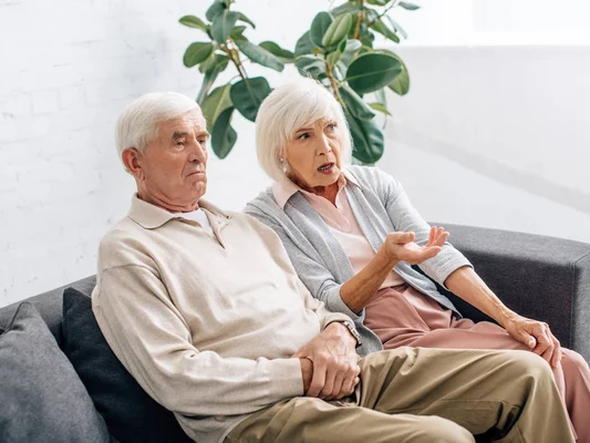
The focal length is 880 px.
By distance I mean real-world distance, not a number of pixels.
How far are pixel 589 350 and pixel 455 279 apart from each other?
478 mm

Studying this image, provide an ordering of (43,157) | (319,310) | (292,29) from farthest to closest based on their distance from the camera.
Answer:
1. (292,29)
2. (43,157)
3. (319,310)

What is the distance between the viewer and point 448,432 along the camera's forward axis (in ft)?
5.73

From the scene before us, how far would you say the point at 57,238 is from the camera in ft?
10.4

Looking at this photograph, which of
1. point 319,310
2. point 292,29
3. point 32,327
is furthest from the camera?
point 292,29

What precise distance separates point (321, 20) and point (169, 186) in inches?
54.1

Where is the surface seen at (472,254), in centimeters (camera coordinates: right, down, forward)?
(52, 10, 259)

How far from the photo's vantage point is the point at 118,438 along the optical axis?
184 cm

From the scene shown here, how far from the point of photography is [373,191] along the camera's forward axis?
2531 mm

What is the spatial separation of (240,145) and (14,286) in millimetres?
1382

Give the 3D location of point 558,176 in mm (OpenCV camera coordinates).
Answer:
(1334, -227, 4460)

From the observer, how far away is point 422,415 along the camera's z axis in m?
1.88

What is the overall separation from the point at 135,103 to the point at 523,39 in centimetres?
311

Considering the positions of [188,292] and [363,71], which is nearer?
[188,292]

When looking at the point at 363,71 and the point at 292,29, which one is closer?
the point at 363,71

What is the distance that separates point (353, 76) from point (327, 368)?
5.07ft

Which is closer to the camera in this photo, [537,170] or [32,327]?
[32,327]

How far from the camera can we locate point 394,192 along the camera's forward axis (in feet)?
8.40

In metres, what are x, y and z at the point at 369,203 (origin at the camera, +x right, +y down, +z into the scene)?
(0.21, -0.05, 2.51)

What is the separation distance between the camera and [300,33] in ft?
14.0

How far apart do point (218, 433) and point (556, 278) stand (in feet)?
3.57

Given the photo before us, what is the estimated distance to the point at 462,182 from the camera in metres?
4.75

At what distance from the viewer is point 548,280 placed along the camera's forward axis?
2.44m
